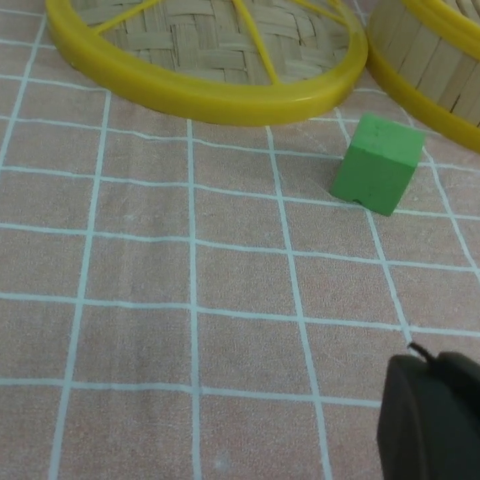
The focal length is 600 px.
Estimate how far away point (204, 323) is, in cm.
27.2
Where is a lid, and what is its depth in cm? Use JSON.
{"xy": [195, 94], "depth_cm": 37.4}
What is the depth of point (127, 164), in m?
0.34
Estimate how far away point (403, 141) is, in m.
0.33
